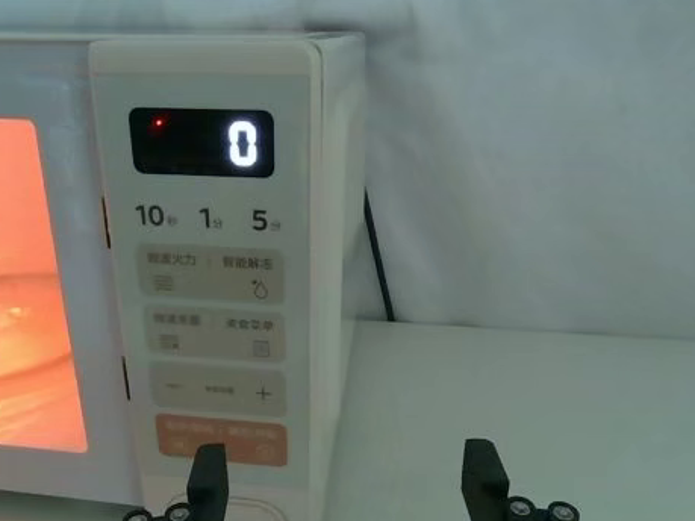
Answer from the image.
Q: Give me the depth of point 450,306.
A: around 0.551 m
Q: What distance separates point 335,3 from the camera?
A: around 0.452 m
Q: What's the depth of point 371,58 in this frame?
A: around 0.470 m
